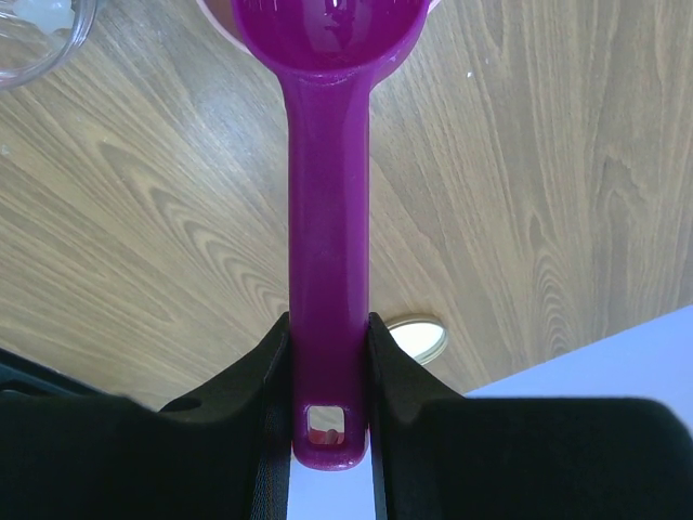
For my depth test, please say which of the cup at (33, 44) and the magenta scoop at (327, 217) is the farther object.

the cup

Depth check: which is nearer the camera, pixel (557, 170) or pixel (36, 255)?

pixel (36, 255)

What is the true 3D distance from the cup at (33, 44) to pixel (36, 255)?

13.4 cm

The magenta scoop at (327, 217) from pixel (280, 127), distance?

14.2 cm

Tell me the distance from the camera to pixel (553, 267).

38.8 cm

